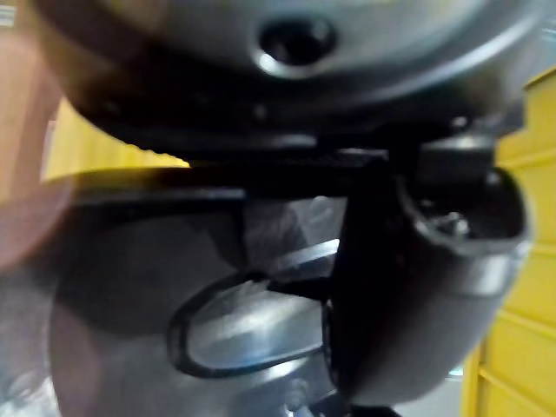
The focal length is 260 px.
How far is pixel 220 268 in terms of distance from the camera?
0.100m

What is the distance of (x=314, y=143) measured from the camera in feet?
0.178

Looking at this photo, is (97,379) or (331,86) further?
(97,379)

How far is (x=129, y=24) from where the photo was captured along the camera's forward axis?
4.0 cm

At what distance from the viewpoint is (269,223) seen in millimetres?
98

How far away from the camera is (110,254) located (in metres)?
0.084

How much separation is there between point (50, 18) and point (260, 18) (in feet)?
0.109

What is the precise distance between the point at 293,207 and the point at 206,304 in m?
0.051

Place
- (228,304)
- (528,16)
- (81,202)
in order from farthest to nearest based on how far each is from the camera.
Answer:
(228,304) > (81,202) > (528,16)

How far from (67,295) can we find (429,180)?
10.7cm

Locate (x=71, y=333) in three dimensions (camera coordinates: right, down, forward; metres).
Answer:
(-0.072, 0.037, 0.086)

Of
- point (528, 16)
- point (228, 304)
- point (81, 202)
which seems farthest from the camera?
point (228, 304)

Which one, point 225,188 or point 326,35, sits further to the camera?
point 225,188

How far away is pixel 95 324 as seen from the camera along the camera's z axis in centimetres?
8.9

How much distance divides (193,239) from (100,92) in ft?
0.177

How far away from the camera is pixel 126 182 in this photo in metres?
0.081

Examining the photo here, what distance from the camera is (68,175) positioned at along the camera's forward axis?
0.277 feet

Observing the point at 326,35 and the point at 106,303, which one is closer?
the point at 326,35

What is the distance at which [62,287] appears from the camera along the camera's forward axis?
0.081 meters

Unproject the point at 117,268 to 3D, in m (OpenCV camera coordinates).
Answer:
(-0.057, 0.015, 0.086)

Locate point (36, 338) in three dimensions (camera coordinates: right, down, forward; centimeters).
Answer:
(-7.9, 3.6, 8.0)

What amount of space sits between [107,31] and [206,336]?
10.1cm
